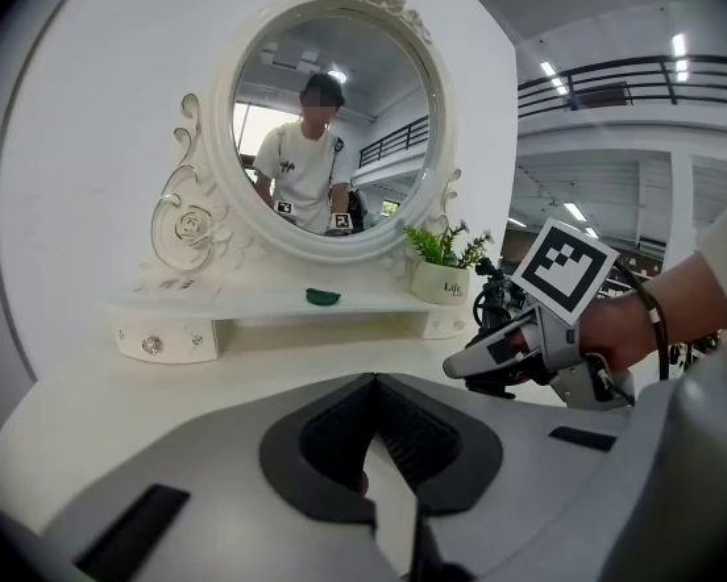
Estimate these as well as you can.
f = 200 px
foreground pick, the surface at (536,324) vs the surface at (410,146) ... The surface at (536,324)
depth of the surface at (437,258) ... 38.8 cm
the surface at (553,231) distance to camera ... 11.4 cm
the surface at (410,254) distance to camera ... 45.0 cm
how much farther the surface at (356,128) is than the surface at (249,373) ... 7.8 cm
point-to-point distance the surface at (249,373)–the surface at (410,146) ... 55.2 cm
the surface at (553,231) ↔ the surface at (536,324) distance ... 7.9 cm
direct distance the surface at (410,254)–the surface at (356,128) ... 30.7 cm
